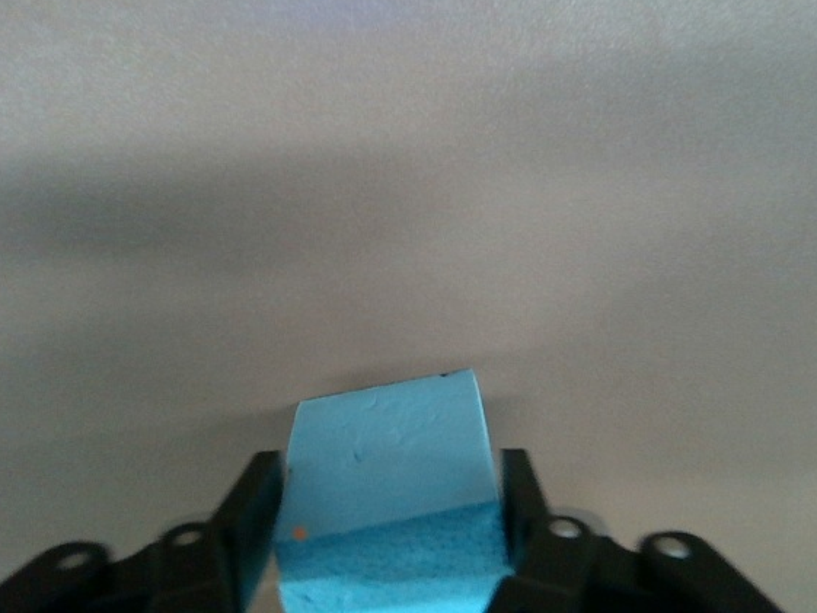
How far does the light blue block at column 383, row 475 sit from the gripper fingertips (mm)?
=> about 18 millimetres
